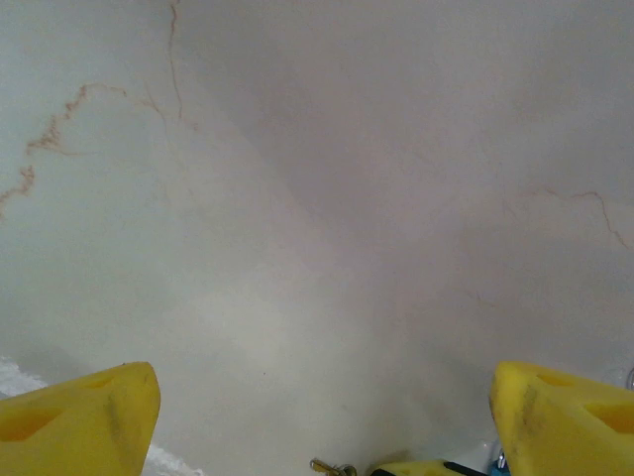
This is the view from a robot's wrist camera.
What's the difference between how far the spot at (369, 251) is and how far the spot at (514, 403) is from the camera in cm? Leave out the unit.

7.8

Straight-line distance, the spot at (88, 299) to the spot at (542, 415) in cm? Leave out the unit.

11.9

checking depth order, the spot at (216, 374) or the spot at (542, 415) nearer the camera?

spot at (542, 415)

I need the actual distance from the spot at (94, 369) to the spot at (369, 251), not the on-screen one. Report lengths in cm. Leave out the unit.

10.5

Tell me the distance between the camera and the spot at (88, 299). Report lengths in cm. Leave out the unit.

11.4

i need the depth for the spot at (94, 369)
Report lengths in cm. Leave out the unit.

11.9

